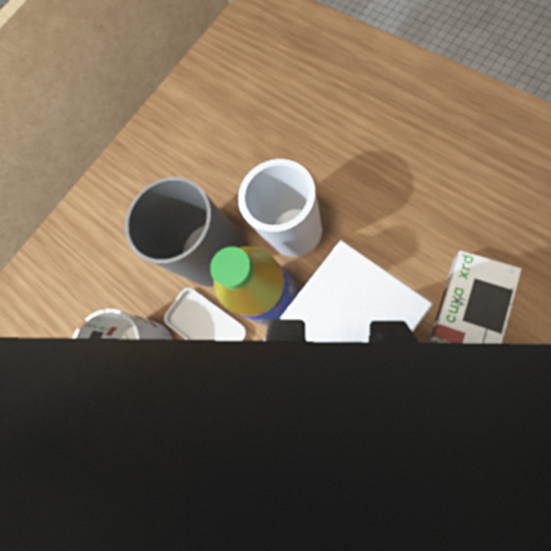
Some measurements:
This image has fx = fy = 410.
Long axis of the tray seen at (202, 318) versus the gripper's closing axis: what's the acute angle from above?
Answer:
34°
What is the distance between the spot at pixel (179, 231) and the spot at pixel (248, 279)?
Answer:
18.0 cm
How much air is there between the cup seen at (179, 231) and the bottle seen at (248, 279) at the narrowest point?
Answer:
2.1 cm
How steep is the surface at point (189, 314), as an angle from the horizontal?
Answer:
0°
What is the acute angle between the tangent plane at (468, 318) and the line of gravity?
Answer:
90°
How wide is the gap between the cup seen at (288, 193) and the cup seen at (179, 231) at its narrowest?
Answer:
2.4 cm
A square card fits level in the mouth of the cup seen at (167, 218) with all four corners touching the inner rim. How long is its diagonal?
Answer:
7.5 cm
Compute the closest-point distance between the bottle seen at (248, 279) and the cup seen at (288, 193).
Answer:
1.6 cm
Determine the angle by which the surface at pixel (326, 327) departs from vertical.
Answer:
90°
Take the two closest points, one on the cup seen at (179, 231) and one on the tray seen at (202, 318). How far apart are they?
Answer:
0.8 cm
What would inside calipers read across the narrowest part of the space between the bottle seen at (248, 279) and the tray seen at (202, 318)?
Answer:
1.3 cm
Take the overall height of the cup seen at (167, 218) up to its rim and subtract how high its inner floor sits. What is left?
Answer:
11.0 cm
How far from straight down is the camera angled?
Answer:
18°
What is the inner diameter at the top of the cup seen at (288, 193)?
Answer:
5.9 cm
